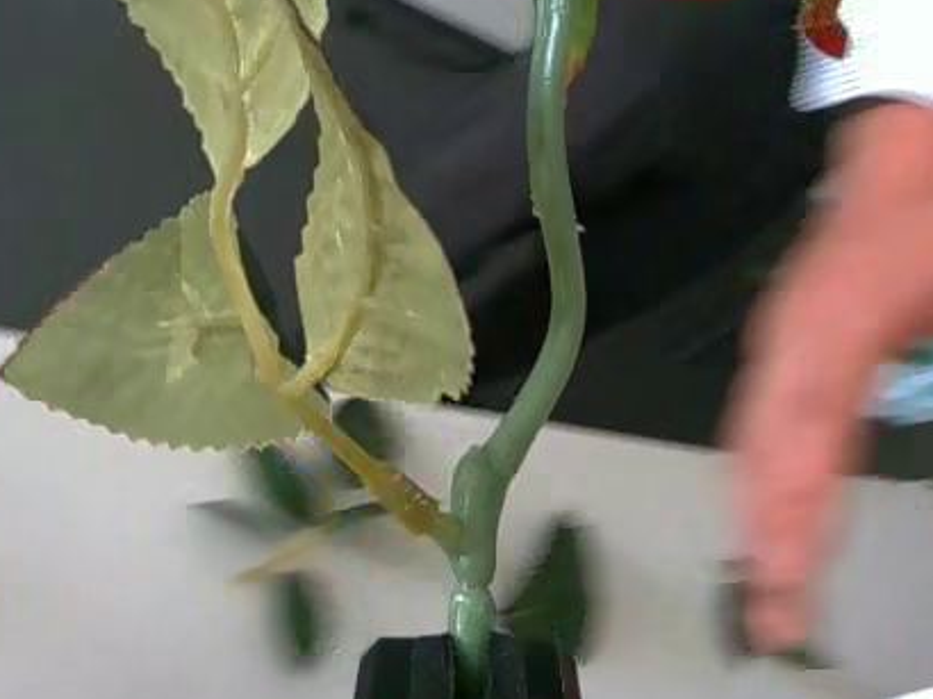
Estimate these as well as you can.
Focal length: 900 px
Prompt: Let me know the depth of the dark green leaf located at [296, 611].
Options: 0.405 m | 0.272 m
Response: 0.405 m

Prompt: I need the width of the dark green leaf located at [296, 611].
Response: 0.022 m

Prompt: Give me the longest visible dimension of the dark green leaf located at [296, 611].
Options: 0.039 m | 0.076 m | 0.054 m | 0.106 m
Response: 0.039 m

